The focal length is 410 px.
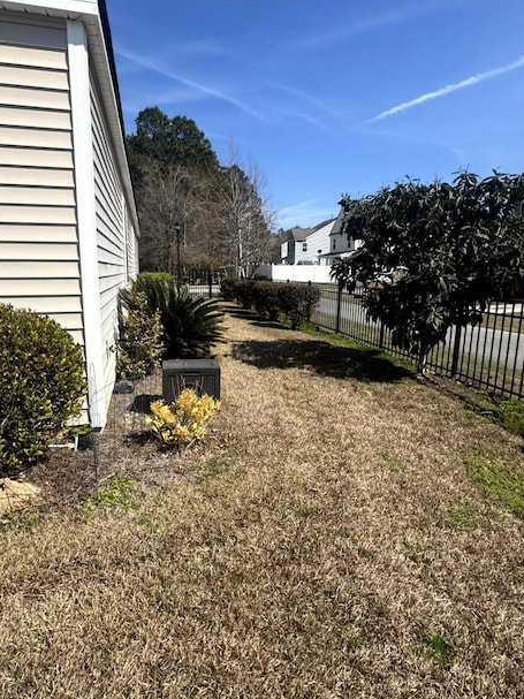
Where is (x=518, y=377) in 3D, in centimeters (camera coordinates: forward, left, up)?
(659, -394, -40)

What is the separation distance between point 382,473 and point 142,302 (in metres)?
4.46

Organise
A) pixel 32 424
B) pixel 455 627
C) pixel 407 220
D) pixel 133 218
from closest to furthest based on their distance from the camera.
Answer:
1. pixel 455 627
2. pixel 32 424
3. pixel 407 220
4. pixel 133 218

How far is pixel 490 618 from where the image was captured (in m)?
2.11

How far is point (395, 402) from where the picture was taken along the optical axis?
5358 millimetres

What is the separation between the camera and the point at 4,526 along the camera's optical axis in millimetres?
2583

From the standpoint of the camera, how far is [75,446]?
12.0 feet

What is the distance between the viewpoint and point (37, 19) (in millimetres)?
3107

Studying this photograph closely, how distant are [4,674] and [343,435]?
3.19 metres

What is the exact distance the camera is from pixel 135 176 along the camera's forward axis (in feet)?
119

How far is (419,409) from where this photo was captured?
512 cm

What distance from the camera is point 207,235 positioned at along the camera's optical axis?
108ft

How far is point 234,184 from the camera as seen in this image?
29.6 meters

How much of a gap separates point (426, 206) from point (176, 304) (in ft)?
12.4

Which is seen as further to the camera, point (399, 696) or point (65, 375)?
point (65, 375)

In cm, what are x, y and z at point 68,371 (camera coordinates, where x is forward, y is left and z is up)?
(300, 144, -16)

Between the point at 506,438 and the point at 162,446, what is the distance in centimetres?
341

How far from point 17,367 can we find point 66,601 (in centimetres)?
145

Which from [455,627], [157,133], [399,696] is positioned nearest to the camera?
[399,696]

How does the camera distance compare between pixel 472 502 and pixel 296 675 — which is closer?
pixel 296 675

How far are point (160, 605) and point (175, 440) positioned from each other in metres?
1.70

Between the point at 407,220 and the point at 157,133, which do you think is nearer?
the point at 407,220

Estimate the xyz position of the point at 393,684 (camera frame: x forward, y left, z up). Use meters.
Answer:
(1.75, -0.52, -1.35)
